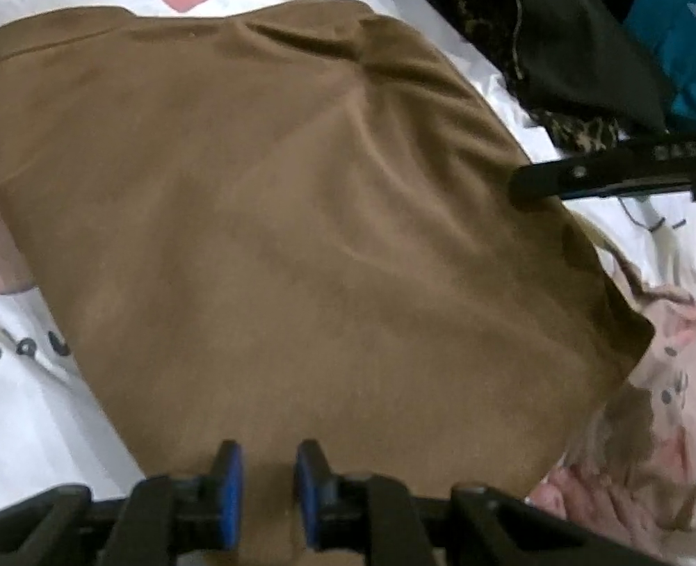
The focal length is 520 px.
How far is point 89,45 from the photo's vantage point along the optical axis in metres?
0.24

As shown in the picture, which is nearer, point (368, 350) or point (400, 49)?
point (368, 350)

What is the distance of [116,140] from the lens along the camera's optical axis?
0.747 ft

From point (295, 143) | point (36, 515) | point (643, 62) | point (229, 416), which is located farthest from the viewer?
point (643, 62)

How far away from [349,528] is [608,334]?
238 mm

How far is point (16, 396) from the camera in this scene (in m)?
0.17

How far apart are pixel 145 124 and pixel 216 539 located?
214mm

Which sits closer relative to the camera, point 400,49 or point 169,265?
point 169,265

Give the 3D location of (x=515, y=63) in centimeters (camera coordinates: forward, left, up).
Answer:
(40.8, -15.2, 19.4)

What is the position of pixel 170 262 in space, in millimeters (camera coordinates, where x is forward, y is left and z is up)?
(209, 75, 9)

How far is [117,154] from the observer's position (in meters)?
0.23

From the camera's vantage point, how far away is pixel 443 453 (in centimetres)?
20.8

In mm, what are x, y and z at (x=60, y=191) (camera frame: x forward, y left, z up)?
(210, 133, 45)

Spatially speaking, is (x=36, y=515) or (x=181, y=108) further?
(x=181, y=108)

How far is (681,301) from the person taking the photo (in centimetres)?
37.0

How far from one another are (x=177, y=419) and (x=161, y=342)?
0.03 meters

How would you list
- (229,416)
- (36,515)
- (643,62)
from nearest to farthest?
1. (36,515)
2. (229,416)
3. (643,62)

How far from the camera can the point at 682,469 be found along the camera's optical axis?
0.29m

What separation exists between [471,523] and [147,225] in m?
0.19

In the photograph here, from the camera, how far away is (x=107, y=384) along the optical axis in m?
0.18

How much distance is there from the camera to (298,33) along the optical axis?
0.986 feet

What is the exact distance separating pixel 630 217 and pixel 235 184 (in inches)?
13.52

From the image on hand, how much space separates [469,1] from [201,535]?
47.9cm
